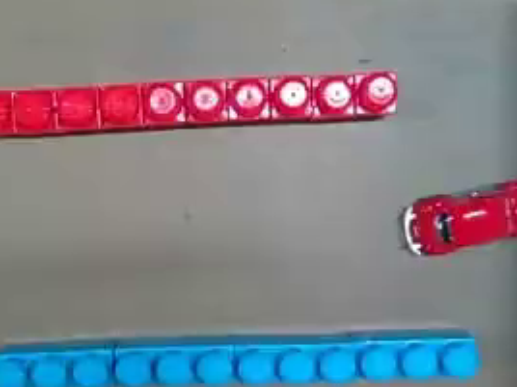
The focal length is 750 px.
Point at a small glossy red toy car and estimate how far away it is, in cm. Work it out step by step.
Position in the image: (452, 222)
Opposite edges: (470, 190), (481, 243)
Apparent size = √((481 - 470)² + (243 - 190)²) = 54 px
Real size ≈ 4.2 cm
Depth = focal length · real size / apparent size = 750 · 4.2 / 54 = 58.3 cm
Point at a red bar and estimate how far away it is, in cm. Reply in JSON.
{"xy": [290, 97], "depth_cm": 53.4}
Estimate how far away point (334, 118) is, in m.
0.550
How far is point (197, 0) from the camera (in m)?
0.567
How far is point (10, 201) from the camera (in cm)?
59.5
